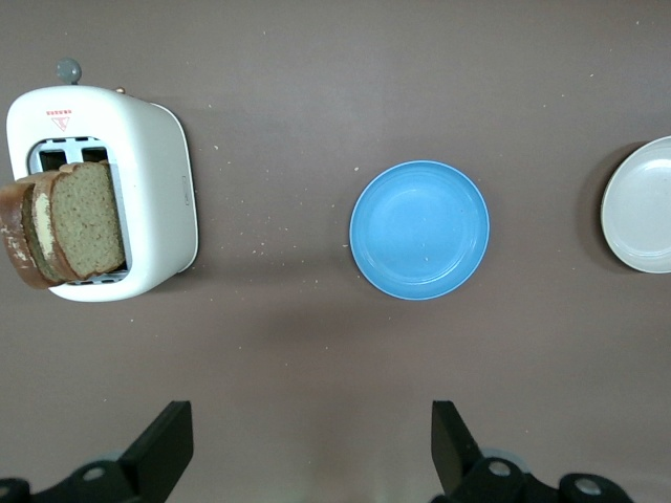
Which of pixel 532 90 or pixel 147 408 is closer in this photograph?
pixel 532 90

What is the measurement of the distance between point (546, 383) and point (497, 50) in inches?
20.12

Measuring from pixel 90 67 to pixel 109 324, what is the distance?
1.183 feet

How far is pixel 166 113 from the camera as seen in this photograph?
517 millimetres

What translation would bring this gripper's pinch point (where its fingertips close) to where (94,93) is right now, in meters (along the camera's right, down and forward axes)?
(-0.231, -0.223, 0.233)

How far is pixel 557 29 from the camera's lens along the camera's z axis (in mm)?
545

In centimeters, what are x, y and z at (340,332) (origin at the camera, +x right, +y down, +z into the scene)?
(0.2, 11.7, 62.4)

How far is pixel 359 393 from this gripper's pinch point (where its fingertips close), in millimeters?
509

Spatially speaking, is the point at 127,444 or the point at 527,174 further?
the point at 127,444

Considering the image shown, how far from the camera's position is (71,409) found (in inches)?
24.91

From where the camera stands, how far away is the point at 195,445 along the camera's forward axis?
0.65 m

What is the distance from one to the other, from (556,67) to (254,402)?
66.2 cm

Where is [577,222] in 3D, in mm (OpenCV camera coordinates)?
(354, -50, 601)

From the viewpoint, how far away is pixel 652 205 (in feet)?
1.94

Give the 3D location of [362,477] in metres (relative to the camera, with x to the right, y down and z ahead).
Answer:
(0.039, 0.372, 0.678)

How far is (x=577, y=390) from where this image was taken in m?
0.66

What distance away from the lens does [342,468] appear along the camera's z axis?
0.67 meters

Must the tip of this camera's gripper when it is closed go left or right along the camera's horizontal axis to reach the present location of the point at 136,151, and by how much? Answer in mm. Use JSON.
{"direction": "left", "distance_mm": 196}

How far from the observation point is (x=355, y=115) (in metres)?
0.56

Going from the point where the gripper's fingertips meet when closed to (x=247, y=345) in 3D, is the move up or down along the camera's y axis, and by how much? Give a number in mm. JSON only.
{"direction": "down", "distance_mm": 75}

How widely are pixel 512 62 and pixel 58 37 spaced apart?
603 mm

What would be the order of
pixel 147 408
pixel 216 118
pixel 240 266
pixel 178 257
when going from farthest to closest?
pixel 147 408, pixel 240 266, pixel 216 118, pixel 178 257

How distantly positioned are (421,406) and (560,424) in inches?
9.37

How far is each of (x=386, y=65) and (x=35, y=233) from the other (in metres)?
0.45

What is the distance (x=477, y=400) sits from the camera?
2.153 feet

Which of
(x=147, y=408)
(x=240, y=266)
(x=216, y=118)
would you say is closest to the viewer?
(x=216, y=118)
